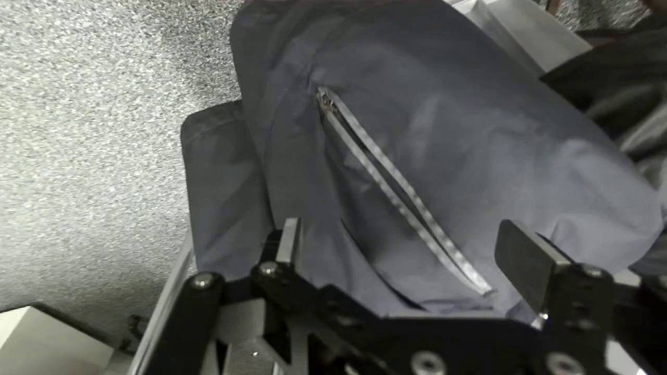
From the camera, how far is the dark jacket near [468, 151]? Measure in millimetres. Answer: 225mm.
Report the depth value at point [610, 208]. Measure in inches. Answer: 8.3in.
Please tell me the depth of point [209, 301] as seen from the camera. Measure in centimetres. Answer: 9.8cm.
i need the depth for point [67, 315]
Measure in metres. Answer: 1.943m.
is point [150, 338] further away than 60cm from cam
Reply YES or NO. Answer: YES.
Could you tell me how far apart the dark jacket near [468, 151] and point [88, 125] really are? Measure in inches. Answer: 47.3in.
